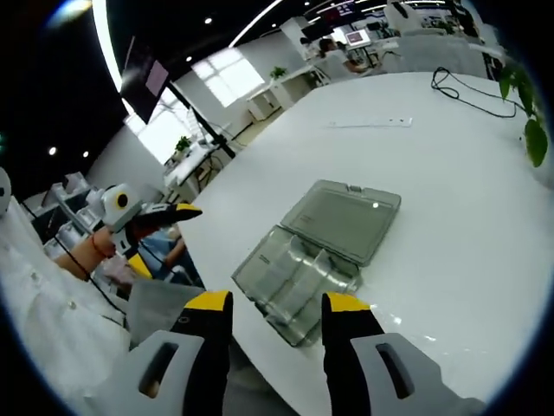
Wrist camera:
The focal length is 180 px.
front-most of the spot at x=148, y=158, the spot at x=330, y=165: The spot at x=330, y=165
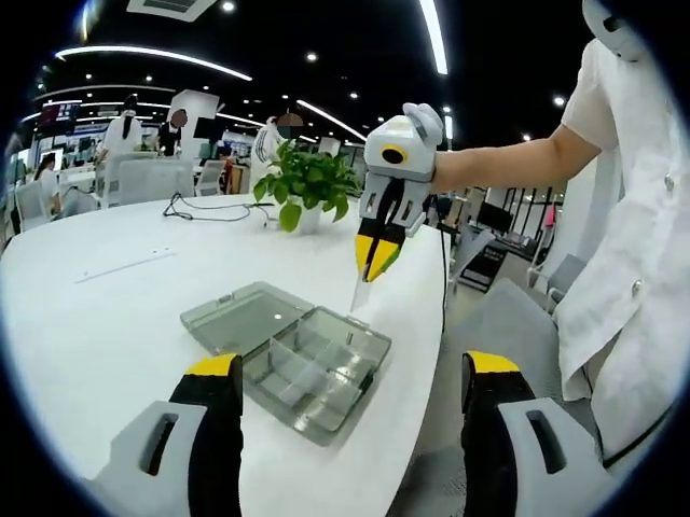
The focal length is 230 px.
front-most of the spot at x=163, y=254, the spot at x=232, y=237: The spot at x=163, y=254
